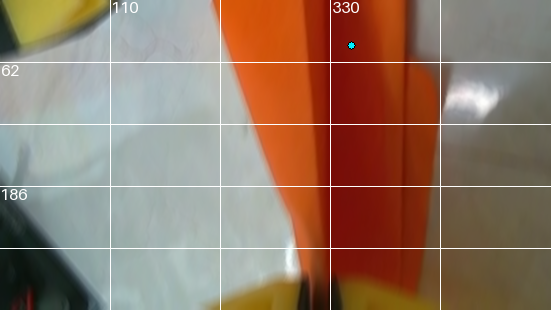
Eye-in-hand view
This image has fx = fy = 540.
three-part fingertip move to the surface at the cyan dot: 0.5 cm right, 4.3 cm up and 1.1 cm forward
